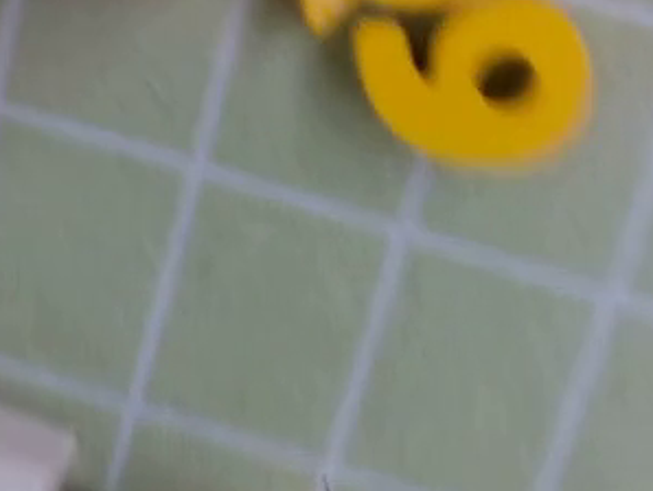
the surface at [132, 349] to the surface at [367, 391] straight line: 4.5 centimeters
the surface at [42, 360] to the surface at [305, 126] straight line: 6.7 centimeters
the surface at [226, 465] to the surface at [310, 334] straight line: 3.1 centimeters
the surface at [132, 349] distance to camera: 24.8 centimeters
